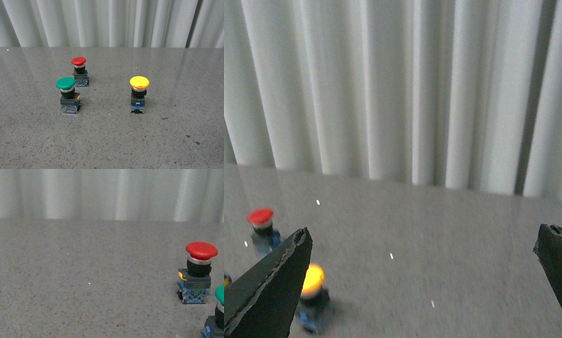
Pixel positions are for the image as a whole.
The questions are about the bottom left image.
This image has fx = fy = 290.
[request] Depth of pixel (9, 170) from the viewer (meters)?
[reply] Maybe 0.641 m.
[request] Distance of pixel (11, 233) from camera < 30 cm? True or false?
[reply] false
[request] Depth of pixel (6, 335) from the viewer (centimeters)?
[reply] Around 31.0 cm.
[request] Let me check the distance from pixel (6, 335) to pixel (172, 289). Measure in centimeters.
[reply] ~23.8 cm
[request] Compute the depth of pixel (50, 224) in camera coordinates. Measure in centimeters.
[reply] 65.4 cm.
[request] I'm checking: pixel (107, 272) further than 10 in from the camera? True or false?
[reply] true
